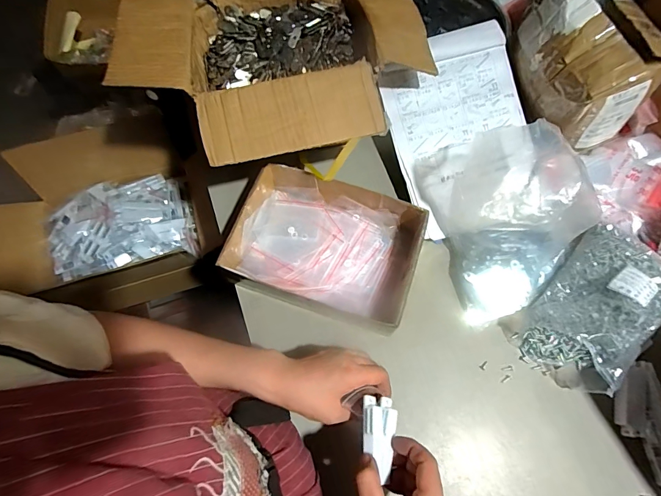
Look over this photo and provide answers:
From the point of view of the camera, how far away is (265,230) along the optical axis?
56.3 cm

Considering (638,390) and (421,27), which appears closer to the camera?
(638,390)

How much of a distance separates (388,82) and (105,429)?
0.576 m

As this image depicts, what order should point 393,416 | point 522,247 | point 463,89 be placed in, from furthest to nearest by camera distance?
point 463,89 → point 522,247 → point 393,416

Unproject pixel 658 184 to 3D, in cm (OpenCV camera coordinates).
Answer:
(49.2, -9.5, 56.4)

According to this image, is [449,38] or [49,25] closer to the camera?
[449,38]

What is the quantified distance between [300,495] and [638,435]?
41.9 centimetres

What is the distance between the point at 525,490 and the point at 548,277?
0.898 feet

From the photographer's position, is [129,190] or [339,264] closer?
[339,264]

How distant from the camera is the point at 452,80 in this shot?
0.599 meters

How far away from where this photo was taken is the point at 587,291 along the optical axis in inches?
19.72

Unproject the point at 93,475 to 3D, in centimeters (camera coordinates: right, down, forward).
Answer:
(-12.8, 12.3, 20.3)

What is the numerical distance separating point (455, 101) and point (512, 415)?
0.468 meters

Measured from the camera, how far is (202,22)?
1.891 feet

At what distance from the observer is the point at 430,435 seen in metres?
0.483

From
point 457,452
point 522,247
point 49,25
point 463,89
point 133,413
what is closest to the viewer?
point 133,413

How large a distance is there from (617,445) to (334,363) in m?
0.388

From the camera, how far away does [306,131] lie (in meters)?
0.481

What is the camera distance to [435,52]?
59.7 cm

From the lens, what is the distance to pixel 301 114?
482 millimetres

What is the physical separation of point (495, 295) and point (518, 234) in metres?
0.095

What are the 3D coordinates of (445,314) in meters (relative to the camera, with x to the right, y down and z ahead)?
(0.166, 0.096, 0.546)

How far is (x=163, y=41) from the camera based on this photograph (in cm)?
50.5
